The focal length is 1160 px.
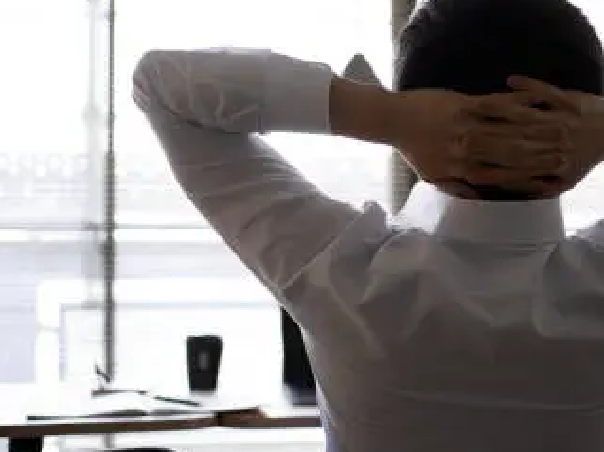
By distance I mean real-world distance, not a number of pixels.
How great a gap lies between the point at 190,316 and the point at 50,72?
0.98 m

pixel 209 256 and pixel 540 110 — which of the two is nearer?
pixel 540 110

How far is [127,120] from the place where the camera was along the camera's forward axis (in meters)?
4.10

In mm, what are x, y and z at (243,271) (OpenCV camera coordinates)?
(-210, 163, 4193)

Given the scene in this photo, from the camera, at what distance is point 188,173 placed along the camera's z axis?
1.08 metres

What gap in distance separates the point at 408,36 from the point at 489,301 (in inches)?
10.5

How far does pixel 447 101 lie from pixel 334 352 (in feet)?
0.80

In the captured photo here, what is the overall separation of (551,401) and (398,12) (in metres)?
3.37

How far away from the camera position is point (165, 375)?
13.5 ft

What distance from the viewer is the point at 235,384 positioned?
3706 millimetres

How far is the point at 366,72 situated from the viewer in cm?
342

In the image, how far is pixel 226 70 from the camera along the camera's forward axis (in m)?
1.06

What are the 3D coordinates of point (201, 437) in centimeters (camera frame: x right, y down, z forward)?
(-35, 75, 413)

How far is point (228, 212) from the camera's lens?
1051mm

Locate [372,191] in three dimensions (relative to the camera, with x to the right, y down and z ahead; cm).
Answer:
(26, -12, 425)

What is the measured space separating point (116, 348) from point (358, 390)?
3.14m

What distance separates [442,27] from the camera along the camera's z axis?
1.06 metres

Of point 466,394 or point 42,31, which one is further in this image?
point 42,31

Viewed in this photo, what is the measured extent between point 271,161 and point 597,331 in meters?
0.33

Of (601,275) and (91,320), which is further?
(91,320)

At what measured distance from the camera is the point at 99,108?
13.4 feet
